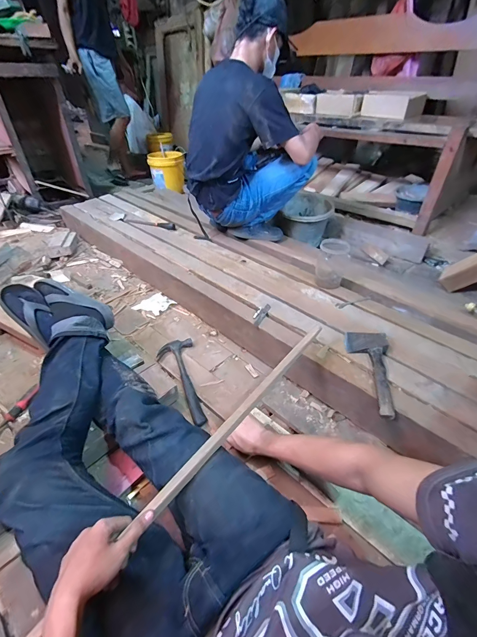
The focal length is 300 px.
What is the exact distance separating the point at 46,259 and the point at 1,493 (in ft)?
4.495

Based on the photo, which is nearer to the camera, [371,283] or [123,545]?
[123,545]

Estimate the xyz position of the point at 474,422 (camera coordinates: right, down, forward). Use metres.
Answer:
(0.535, 0.236, 0.675)

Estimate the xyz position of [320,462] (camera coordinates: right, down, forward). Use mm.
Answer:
(147, 256, 530)

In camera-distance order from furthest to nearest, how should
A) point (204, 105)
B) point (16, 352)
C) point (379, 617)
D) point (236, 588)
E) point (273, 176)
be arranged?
point (273, 176)
point (204, 105)
point (16, 352)
point (236, 588)
point (379, 617)

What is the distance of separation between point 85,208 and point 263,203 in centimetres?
124.0

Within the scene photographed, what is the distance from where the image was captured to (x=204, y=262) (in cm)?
128.3

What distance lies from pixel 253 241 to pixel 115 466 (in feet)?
3.692

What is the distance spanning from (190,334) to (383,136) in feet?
5.145

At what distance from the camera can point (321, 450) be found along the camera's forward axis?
0.538 m

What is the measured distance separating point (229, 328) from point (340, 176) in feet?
6.306

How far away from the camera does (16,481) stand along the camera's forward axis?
1.587 ft

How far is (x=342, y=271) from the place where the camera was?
3.850 feet

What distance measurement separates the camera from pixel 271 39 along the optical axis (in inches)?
44.01

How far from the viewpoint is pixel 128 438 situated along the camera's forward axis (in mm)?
582

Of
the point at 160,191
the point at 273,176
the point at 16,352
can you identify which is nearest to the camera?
the point at 16,352

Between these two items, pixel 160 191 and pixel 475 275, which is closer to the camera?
pixel 475 275

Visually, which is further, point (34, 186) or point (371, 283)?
point (34, 186)

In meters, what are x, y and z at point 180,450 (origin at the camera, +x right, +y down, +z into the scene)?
(-0.104, 0.239, 0.538)

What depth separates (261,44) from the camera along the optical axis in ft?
3.621

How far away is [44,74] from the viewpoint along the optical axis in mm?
1749

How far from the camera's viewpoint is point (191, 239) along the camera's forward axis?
1470 millimetres

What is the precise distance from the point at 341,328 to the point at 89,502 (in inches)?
29.98
